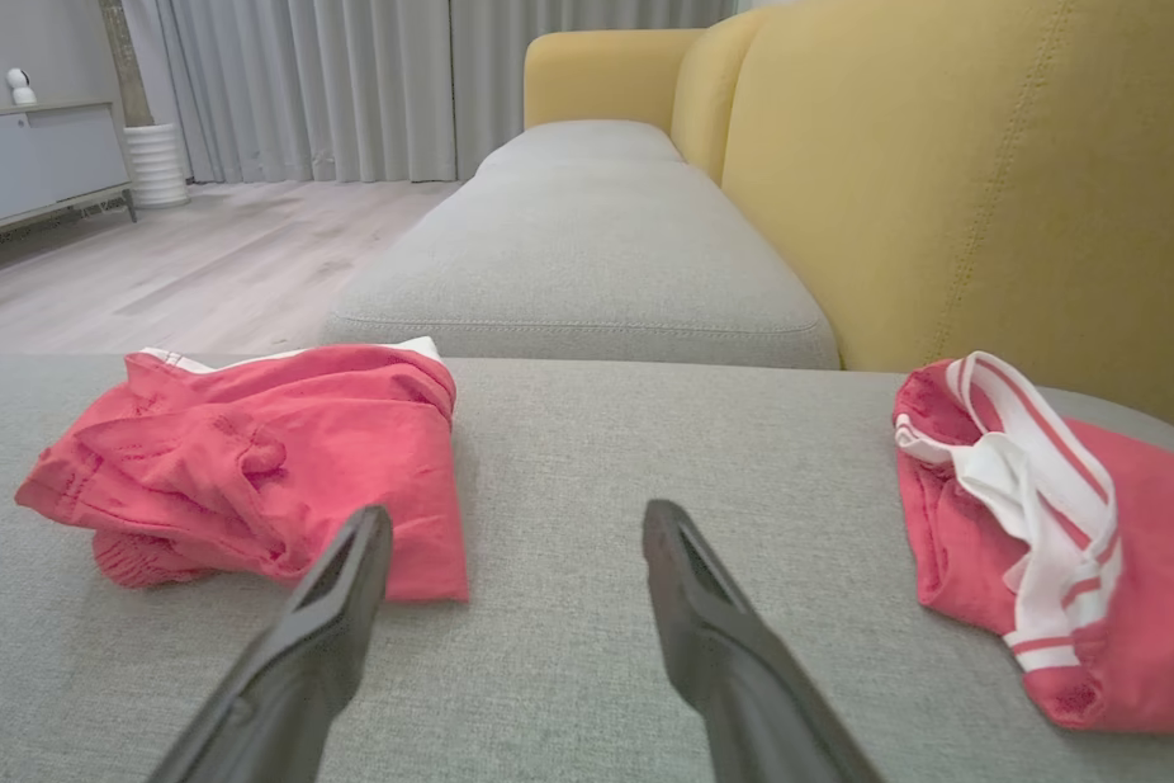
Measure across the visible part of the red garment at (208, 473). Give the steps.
Physical size ≈ 14.8 cm
Edges: (31, 473), (453, 473)
Size in pixels = 453 - 31 = 422 px
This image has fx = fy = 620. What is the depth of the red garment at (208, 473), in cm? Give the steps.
Distance from the camera = focal length × physical size / size in pixels = 620 × 14.8 / 422 = 21.7 cm
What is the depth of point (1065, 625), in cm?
20.3
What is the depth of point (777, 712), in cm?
6.8
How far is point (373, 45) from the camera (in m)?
3.365
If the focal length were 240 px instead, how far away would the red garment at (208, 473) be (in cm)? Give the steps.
Distance from the camera = focal length × physical size / size in pixels = 240 × 14.8 / 422 = 8.4 cm
